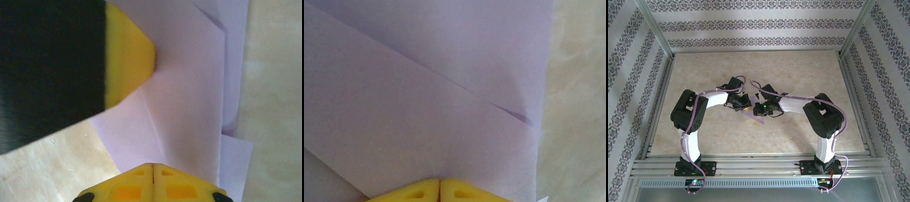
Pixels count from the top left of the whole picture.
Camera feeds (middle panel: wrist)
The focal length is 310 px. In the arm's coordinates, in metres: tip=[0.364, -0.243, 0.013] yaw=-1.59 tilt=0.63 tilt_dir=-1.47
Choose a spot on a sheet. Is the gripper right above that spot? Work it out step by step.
Sheet: pixel (385, 86)
Spot straight below the gripper: (437, 192)
Error right in the image ≈ -0.016 m
Error up in the image ≈ 0.039 m
Image right, in the arm's axes = (cos(yaw), sin(yaw)) = (cos(-1.59), sin(-1.59)) = (-0.019, -1.000)
Image up, in the arm's axes = (-sin(yaw), cos(yaw)) = (1.000, -0.019)
Move = error right × image right + error up × image up = -0.016 × (-0.019, -1.000) + 0.039 × (1.000, -0.019) = (0.039, 0.015) m
Goal = tip + move = (0.364, -0.243) + (0.039, 0.015) = (0.403, -0.228) m
Distance to move = √(0.039² + 0.015²) = 0.042 m
Lined up (within 0.02 m)? 0.042 ≥ 0.02, so no
